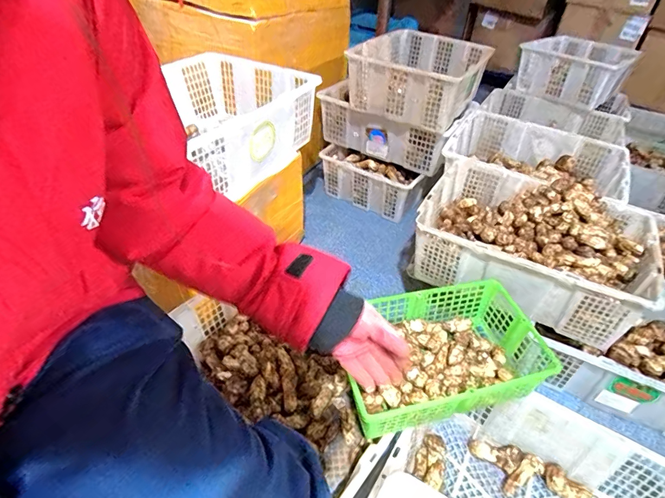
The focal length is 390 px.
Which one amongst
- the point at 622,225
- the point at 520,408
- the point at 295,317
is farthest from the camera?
the point at 622,225

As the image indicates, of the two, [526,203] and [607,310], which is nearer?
[607,310]

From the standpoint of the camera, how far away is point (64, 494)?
0.284 meters

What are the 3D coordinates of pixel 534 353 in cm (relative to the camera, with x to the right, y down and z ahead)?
(35.8, 18.5, 66.7)

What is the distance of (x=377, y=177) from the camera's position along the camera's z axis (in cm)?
125.3

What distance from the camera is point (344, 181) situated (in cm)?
132.3

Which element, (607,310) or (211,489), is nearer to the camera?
(211,489)

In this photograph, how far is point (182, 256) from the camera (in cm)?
41.3

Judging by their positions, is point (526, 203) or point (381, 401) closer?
point (381, 401)

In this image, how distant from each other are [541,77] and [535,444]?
124.7 cm

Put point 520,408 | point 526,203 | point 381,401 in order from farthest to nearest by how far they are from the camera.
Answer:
1. point 526,203
2. point 520,408
3. point 381,401

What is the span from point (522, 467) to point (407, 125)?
910 mm

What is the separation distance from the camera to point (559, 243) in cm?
79.5

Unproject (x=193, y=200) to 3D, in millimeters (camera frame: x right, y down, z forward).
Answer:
(-136, -49, 405)

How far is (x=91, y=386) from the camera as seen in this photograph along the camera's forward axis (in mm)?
318

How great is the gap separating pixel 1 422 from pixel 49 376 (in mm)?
39

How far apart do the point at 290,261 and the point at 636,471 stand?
695 mm

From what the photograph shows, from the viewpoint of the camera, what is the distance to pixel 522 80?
145.0cm

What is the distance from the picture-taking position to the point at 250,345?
0.837 m

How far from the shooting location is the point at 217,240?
0.418m

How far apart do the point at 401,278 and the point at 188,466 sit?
3.084 ft

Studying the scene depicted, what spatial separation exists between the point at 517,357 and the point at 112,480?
25.58 inches

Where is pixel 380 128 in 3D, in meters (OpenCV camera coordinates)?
(0.154, -0.380, 1.225)
